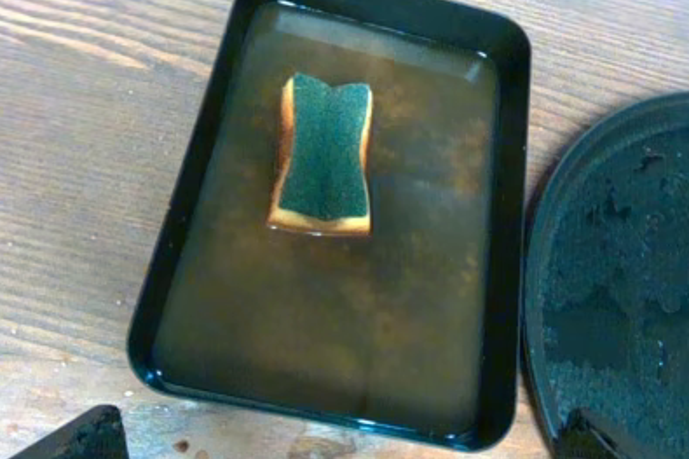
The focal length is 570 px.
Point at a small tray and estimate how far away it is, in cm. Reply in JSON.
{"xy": [351, 332], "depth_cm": 30.9}
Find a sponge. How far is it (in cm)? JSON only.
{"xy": [321, 192], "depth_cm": 30.4}
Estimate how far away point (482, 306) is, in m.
0.33
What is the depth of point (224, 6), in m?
0.38
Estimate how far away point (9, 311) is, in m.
0.28
